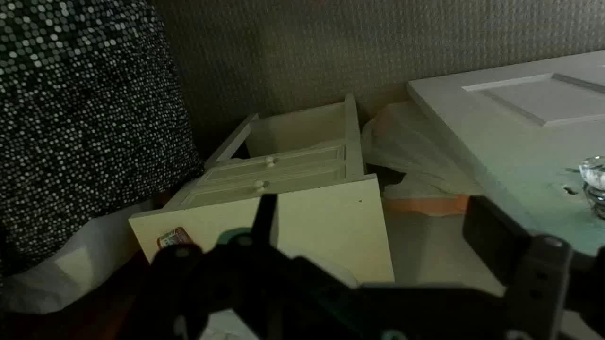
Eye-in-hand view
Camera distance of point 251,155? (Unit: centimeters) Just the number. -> 112.1
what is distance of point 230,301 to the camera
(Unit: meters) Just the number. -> 0.115
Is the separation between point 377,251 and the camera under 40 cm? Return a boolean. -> False
